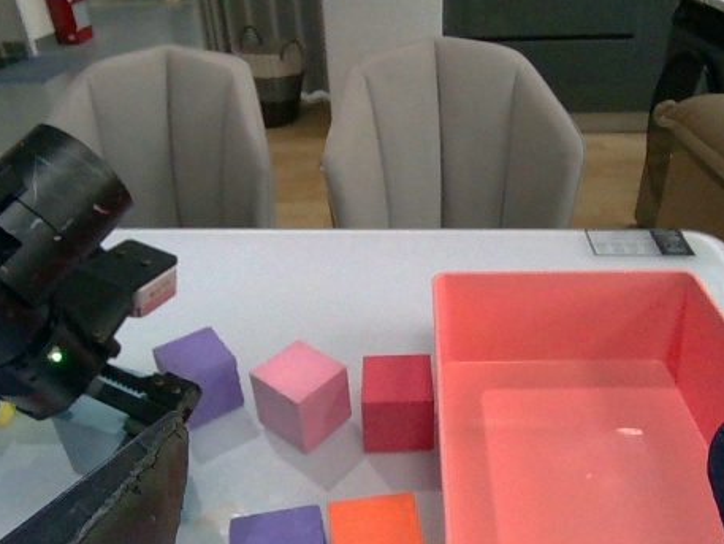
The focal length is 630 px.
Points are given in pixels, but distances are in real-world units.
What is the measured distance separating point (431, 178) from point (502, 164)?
136 mm

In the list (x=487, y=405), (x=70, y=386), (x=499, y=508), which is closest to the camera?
(x=70, y=386)

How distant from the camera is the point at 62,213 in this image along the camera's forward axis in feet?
1.008

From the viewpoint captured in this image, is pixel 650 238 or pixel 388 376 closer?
pixel 388 376

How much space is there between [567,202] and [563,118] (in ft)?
0.488

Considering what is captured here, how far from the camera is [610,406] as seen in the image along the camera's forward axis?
1.882 feet

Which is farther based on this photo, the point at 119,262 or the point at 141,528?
the point at 119,262

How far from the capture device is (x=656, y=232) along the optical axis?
87.2 cm

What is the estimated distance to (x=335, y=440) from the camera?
56.8cm

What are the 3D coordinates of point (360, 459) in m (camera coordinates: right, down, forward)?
(-0.001, 0.164, 0.546)

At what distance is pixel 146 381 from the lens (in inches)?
16.32

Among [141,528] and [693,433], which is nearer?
[141,528]

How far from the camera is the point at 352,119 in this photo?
1.053 meters

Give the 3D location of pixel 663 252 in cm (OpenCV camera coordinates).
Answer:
(40.4, -2.6, 82.5)

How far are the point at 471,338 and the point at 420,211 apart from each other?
0.590 meters

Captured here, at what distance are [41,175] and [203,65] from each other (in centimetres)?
88.5

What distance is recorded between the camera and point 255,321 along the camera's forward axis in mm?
738

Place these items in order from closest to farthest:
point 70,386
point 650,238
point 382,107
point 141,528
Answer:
point 141,528, point 70,386, point 650,238, point 382,107

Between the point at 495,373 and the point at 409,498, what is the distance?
0.739 ft

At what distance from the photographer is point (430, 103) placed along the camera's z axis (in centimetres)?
113.3

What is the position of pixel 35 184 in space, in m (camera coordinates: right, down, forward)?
(-0.151, -0.040, 0.302)

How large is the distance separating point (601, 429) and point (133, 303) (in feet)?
1.332

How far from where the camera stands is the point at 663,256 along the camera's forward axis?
0.817 m
